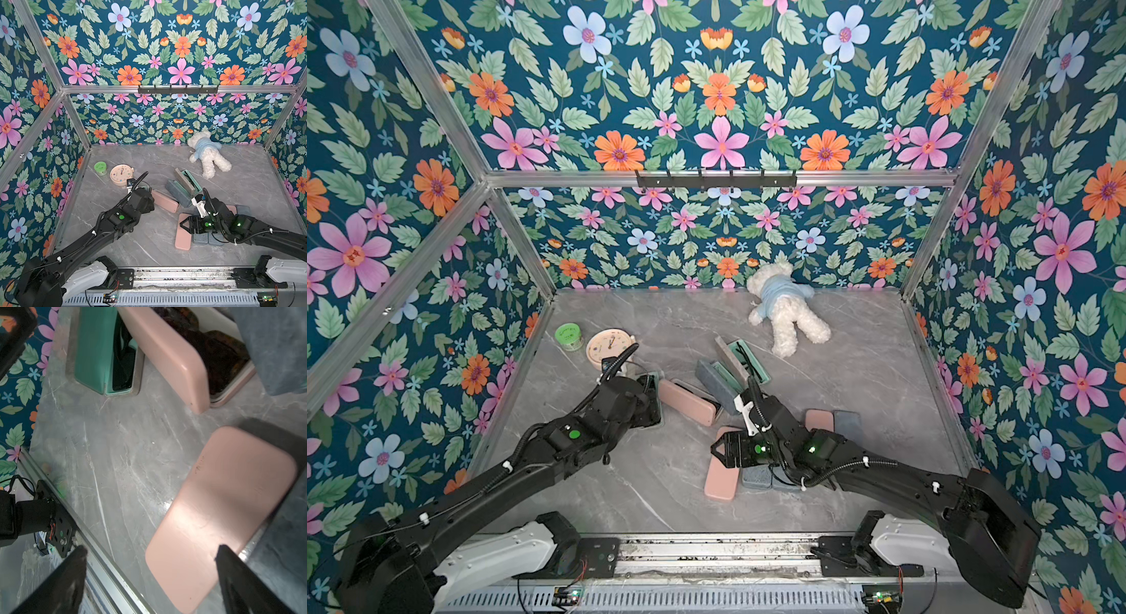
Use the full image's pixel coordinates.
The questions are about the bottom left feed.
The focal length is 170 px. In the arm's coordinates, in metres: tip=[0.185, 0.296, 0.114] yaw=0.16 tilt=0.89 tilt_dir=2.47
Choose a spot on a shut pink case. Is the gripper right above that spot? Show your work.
Shut pink case: pixel (220, 514)
Going straight down, the gripper lands at: (198, 530)
Gap right in the picture ≈ 0.019 m
Gap up in the picture ≈ 0.014 m
Picture right, in the arm's axes = (cos(yaw), sin(yaw)) = (cos(0.16), sin(0.16)) = (0.987, 0.159)
Picture up, in the arm's axes = (-sin(yaw), cos(yaw)) = (-0.159, 0.987)
Move = gap right × picture right + gap up × picture up = 0.019 × (0.987, 0.159) + 0.014 × (-0.159, 0.987) = (0.017, 0.017) m
Target = tip + move = (0.185, 0.296) + (0.017, 0.017) = (0.202, 0.313) m
Distance to move = √(0.017² + 0.017²) = 0.024 m
Lined up (within 0.02 m)? 0.024 ≥ 0.02, so no
